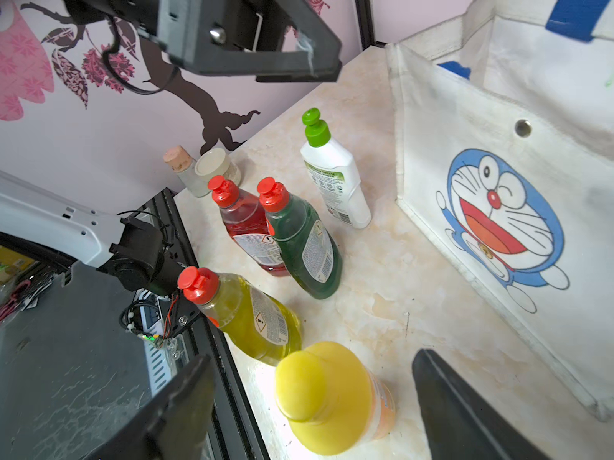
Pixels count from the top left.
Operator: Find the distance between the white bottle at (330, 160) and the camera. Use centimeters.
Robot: Around 33.7 centimeters.
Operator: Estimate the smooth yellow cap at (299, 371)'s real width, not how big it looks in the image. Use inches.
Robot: 1.0 inches wide.
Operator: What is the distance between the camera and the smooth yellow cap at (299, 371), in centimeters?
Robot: It's roughly 12.4 centimeters from the lens.
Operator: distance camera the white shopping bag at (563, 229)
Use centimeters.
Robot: It's 17.7 centimeters away.
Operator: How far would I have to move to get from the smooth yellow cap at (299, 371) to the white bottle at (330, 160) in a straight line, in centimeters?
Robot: Looks like 25.8 centimeters.
